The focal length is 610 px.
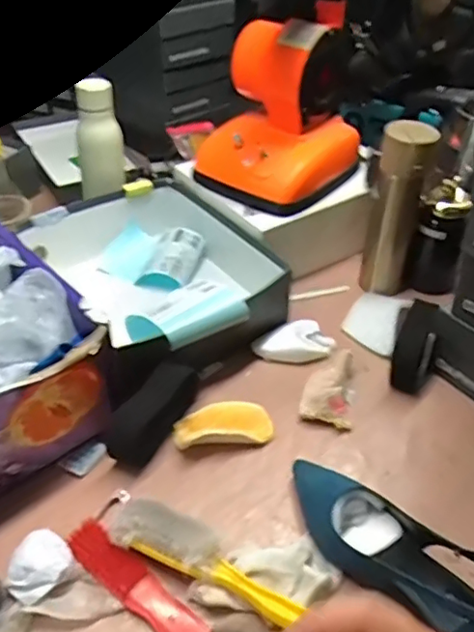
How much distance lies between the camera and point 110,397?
637 mm

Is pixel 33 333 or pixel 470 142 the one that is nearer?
pixel 33 333

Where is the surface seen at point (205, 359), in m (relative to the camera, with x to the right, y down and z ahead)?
(-0.039, 0.052, 0.739)

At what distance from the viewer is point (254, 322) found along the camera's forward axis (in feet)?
2.529

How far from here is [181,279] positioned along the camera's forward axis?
84.2 cm

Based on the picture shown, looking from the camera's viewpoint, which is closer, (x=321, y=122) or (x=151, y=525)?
(x=151, y=525)

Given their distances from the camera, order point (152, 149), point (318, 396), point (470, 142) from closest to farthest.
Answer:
point (318, 396) < point (470, 142) < point (152, 149)

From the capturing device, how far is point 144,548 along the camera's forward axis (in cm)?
54.5

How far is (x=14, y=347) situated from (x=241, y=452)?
26.9 centimetres

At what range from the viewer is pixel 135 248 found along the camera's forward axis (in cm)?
91.7

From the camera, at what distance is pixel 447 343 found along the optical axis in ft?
2.317

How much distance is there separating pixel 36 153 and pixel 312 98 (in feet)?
1.700

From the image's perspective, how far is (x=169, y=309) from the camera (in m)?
0.688

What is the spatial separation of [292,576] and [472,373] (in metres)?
0.316

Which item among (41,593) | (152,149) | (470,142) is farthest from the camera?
(152,149)

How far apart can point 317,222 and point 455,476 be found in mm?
433

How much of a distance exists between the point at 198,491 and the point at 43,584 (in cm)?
17.2

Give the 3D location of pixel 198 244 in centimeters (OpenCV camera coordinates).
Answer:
(-5.6, -10.5, 88.1)

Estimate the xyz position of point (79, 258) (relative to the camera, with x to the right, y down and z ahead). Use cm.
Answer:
(-23.0, -8.4, 88.3)

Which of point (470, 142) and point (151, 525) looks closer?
point (151, 525)

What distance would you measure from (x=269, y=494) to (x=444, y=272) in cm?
39.7

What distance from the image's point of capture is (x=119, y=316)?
2.661 feet

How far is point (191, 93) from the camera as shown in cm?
108.9
